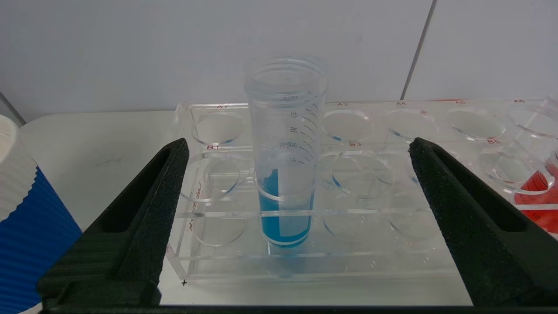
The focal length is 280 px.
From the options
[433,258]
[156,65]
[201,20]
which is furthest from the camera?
[156,65]

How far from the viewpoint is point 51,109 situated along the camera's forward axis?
306mm

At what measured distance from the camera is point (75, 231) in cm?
17.6

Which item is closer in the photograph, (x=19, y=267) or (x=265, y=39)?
(x=19, y=267)

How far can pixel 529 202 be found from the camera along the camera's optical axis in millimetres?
151

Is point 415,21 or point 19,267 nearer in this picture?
point 19,267

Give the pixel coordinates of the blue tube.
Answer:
(285, 174)

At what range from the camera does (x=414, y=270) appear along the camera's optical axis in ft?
0.598

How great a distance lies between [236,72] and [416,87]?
180mm

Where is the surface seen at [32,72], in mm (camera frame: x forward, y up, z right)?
(274, 81, -240)

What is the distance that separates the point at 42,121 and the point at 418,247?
1.253 feet

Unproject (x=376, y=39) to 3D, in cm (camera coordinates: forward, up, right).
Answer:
(24.9, 10.3, 8.9)

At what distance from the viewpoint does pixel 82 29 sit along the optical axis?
244 mm

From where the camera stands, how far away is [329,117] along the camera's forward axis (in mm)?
278

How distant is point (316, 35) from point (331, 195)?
139mm

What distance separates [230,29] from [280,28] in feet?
0.143

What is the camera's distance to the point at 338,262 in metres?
0.187

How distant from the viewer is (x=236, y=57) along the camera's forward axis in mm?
263
